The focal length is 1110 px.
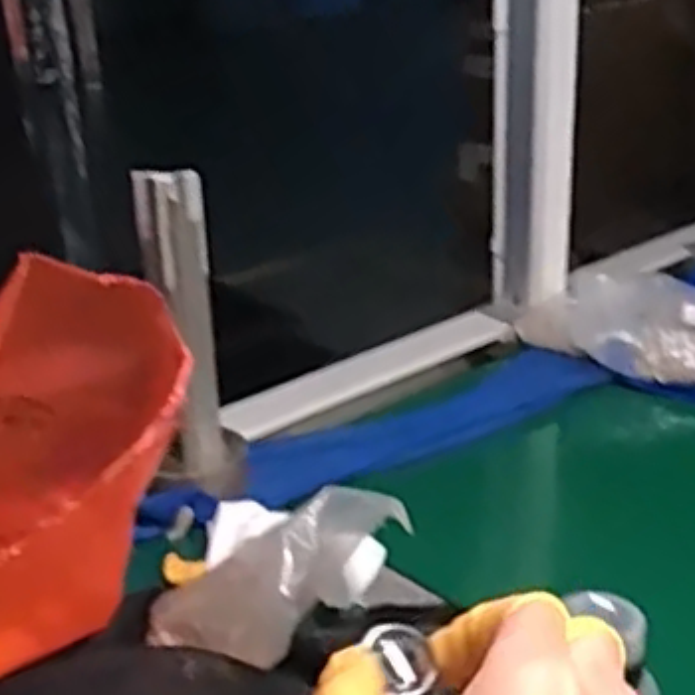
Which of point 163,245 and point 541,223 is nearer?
point 163,245

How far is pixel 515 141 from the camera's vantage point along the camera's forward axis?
1149 mm

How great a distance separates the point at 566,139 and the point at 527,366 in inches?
9.63

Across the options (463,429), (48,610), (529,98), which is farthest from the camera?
(529,98)

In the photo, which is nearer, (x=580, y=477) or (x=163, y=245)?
(x=163, y=245)

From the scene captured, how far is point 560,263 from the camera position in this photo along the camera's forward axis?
1181 millimetres

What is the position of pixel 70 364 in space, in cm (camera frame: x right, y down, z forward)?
(-16.1, 1.0, 64.9)

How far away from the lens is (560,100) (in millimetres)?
1102

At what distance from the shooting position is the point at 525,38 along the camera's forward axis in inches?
44.13

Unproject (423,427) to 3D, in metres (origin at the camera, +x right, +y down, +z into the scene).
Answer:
(0.065, 0.068, 0.933)

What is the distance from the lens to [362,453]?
2.947 feet

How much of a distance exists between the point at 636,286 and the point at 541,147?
17.4 cm

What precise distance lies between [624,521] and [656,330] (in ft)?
0.635

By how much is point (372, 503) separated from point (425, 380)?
472 millimetres

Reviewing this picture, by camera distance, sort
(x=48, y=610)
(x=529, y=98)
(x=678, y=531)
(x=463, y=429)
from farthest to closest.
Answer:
(x=529, y=98)
(x=678, y=531)
(x=463, y=429)
(x=48, y=610)

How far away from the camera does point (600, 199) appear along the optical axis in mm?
2224

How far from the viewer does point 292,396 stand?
40.25 inches

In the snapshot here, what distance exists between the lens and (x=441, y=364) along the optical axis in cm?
111.0

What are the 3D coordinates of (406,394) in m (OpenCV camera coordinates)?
(0.057, 0.046, 1.077)

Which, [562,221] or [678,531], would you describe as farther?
[562,221]

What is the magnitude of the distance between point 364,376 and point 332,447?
165mm

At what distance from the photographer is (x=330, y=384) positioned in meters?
1.042

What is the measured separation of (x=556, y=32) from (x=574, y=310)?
274 millimetres
